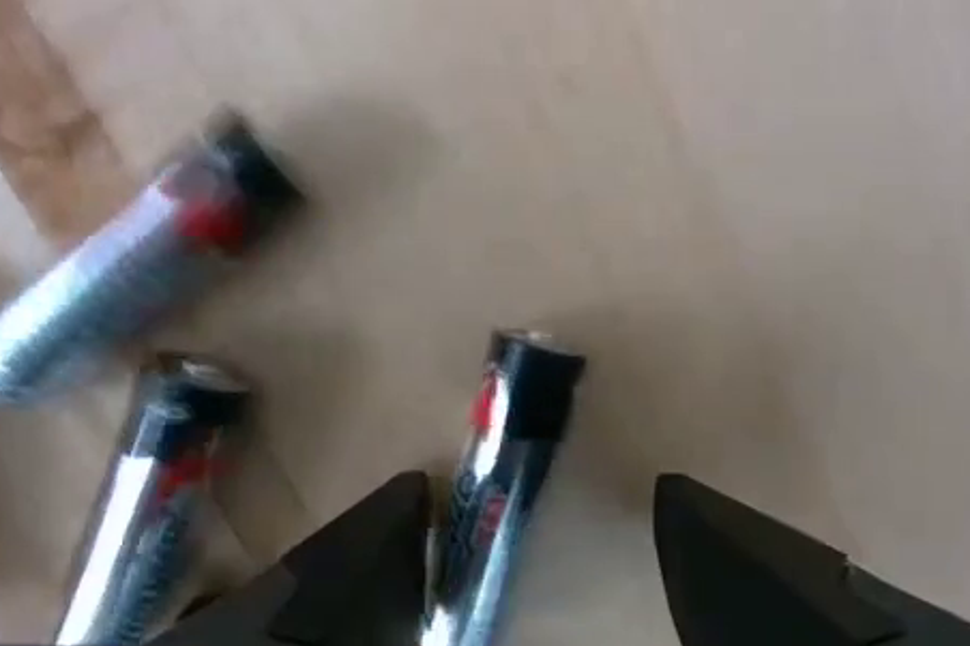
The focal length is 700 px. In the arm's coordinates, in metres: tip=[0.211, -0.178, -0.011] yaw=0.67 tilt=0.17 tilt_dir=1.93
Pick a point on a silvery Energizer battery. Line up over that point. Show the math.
Silvery Energizer battery: at (533, 372)
Where the gripper would land: (551, 509)
Error right in the image ≈ -0.003 m
Error up in the image ≈ 0.023 m
Image right, in the arm's axes = (cos(yaw), sin(yaw)) = (cos(0.67), sin(0.67)) = (0.784, 0.621)
Image up, in the arm's axes = (-sin(yaw), cos(yaw)) = (-0.621, 0.784)
Move = error right * image right + error up * image up = -0.003 * (0.784, 0.621) + 0.023 * (-0.621, 0.784) = (-0.017, 0.016) m
New position = tip + move = (0.211, -0.178) + (-0.017, 0.016) = (0.194, -0.162) m
Length of the move = sqrt((-0.017)^2 + 0.016^2) = 0.023 m
Lined up before the move (within 0.02 m)? 0.023 >= 0.02, so no
